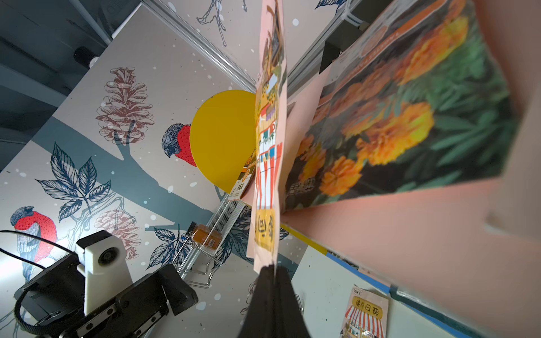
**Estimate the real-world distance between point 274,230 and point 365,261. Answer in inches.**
~1.7 in

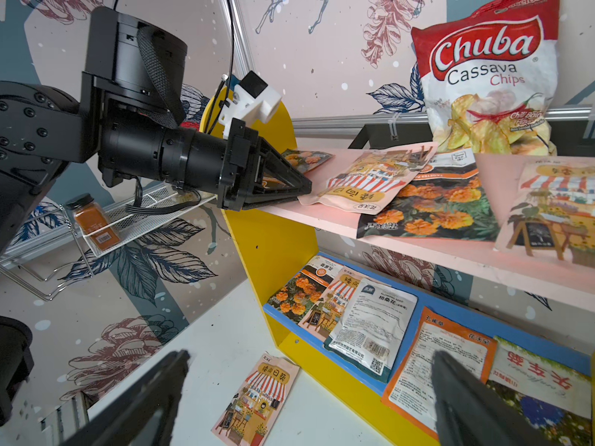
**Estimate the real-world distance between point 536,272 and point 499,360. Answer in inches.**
~11.2 in

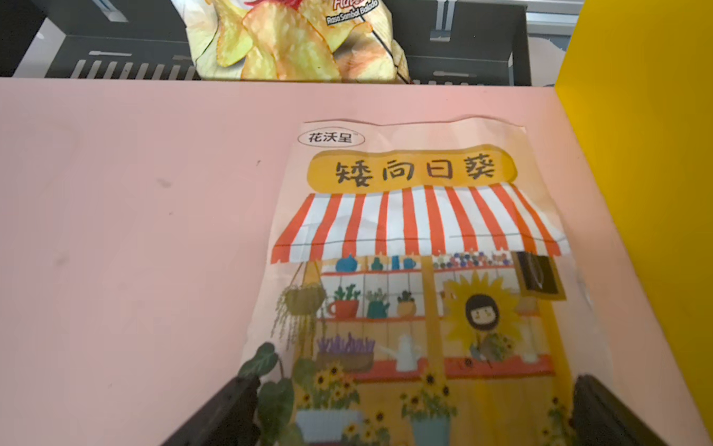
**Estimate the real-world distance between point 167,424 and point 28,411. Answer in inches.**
~1.5 in

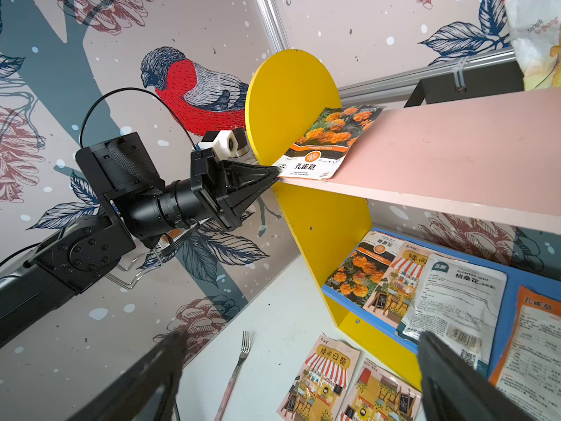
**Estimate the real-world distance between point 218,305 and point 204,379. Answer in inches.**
~7.6 in

